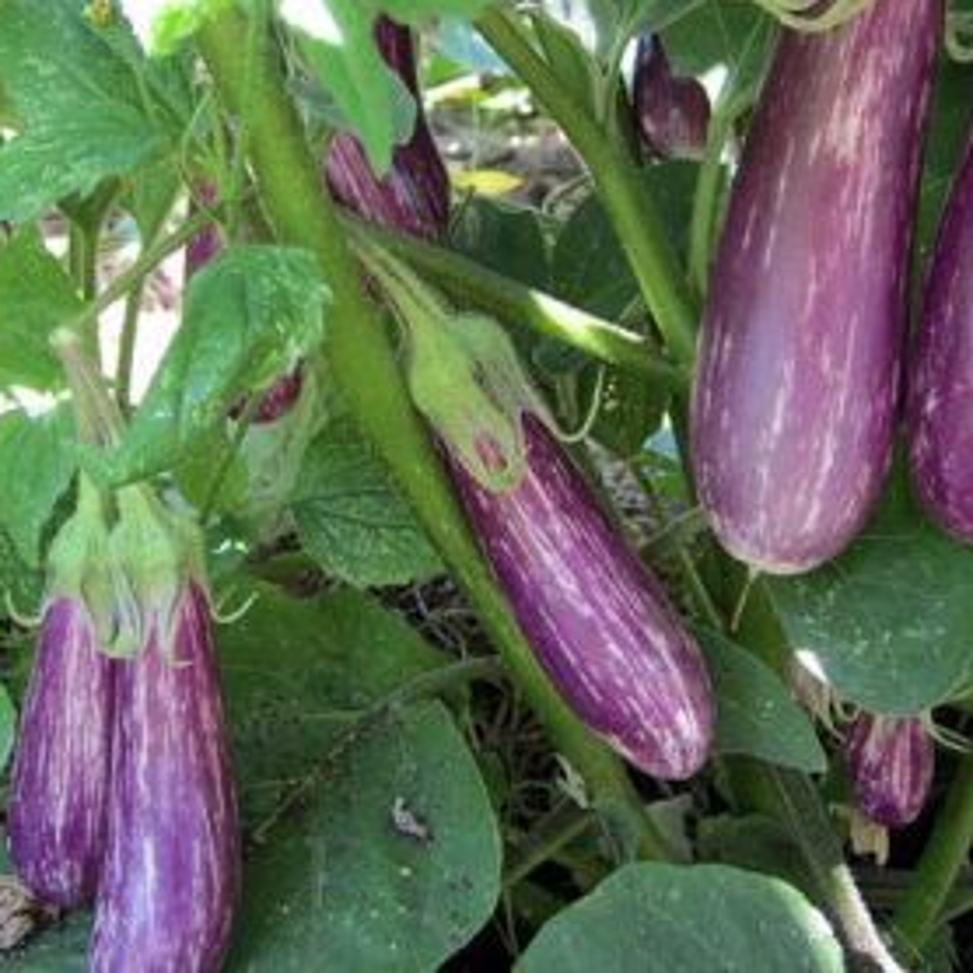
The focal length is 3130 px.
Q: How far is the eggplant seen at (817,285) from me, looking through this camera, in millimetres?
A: It's about 550 mm away.
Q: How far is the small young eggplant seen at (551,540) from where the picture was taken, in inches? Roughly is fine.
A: It's 23 in away.
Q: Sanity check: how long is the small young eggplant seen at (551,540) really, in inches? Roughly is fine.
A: I'd say 5 in.
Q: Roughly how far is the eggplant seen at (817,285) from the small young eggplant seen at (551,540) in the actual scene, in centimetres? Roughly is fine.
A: I get 8 cm.
